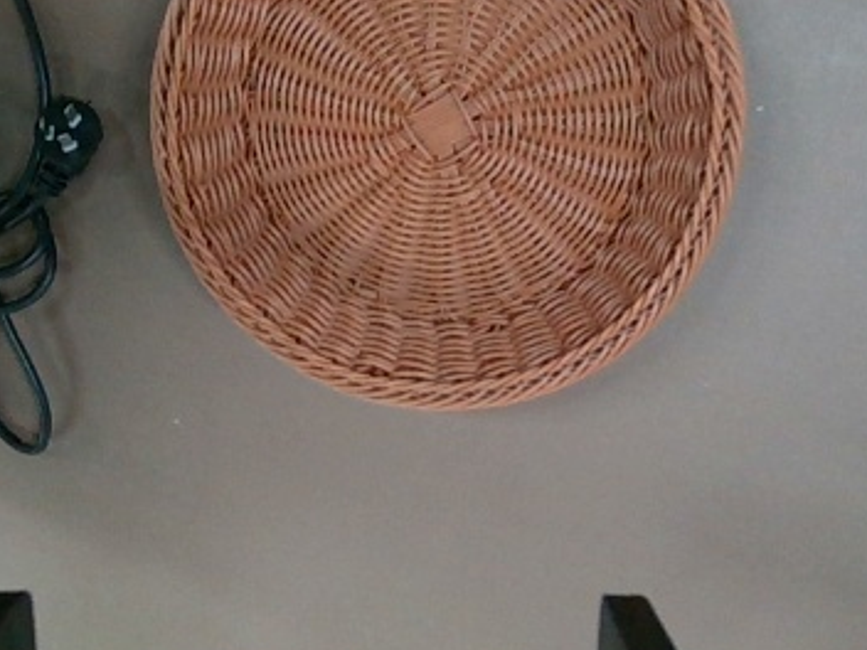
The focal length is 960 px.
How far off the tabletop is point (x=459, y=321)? 0.018 m
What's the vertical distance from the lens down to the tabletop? 0.531 m
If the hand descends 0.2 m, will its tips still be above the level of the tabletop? yes
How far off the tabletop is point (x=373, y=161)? 0.016 m
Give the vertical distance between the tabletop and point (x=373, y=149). 0.016 m
